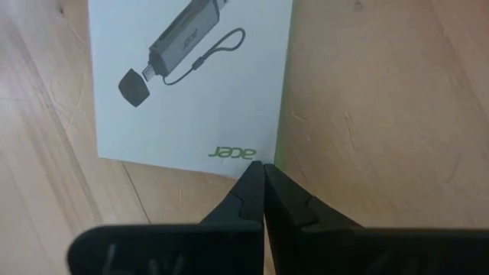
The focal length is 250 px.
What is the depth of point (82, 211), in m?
0.141
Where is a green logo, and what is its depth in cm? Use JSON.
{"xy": [225, 152], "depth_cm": 11.5}
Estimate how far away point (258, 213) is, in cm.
6.4
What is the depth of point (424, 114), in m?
0.104
